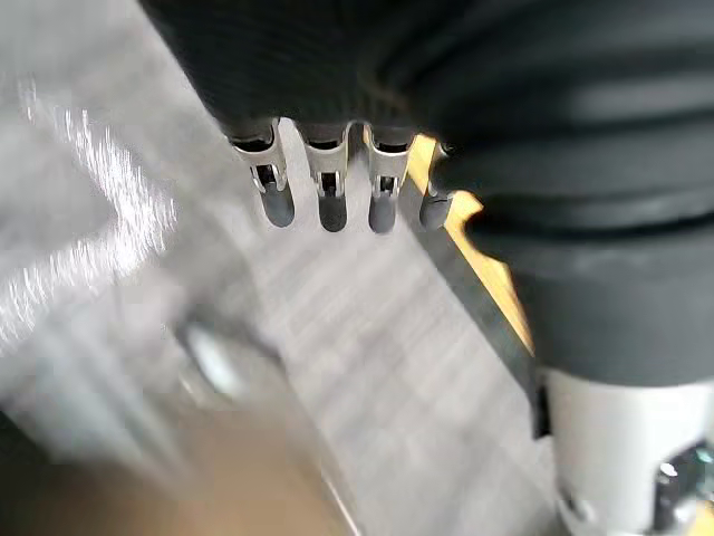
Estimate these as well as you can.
- closest between point (445, 279) and point (257, 364): point (257, 364)
- distance camera to point (269, 310) (inches): 24
- point (167, 190) distance from point (218, 247) (inches): 4
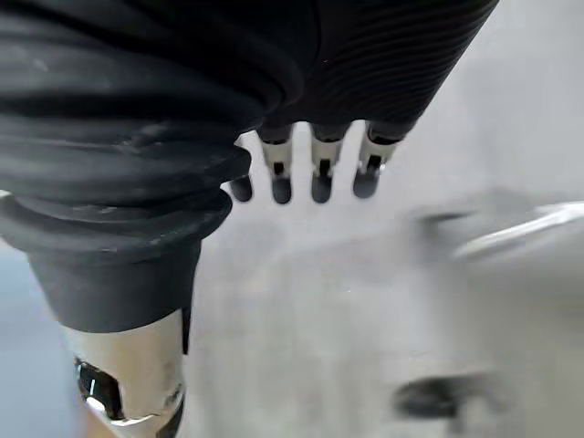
- closest between point (416, 215) and point (282, 365): point (416, 215)
- distance camera to point (359, 297) (inches): 24
- point (282, 365) distance from point (457, 175) (inches): 22
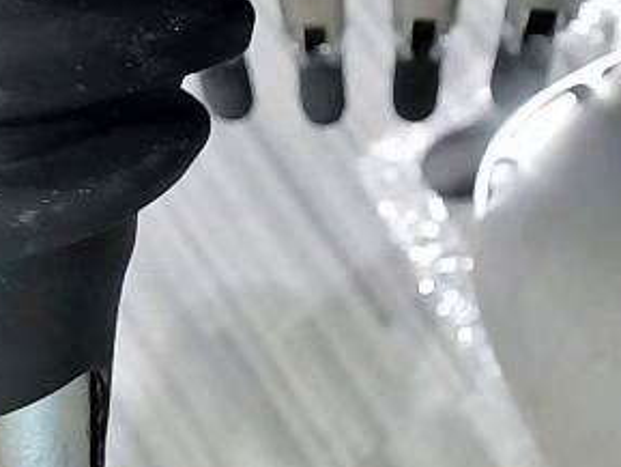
- distance camera to point (422, 190) (inches): 24
- point (437, 349) distance from point (41, 394) (inches): 23
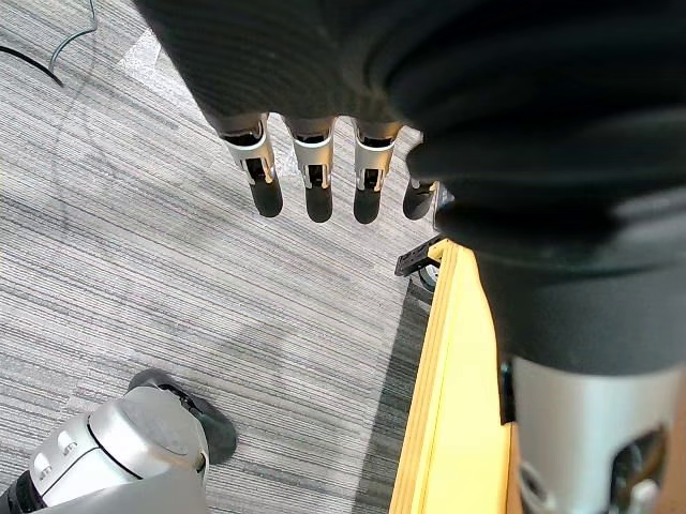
- distance camera to point (338, 366) (inches): 25
- point (368, 134) distance from point (583, 256) (inches): 3
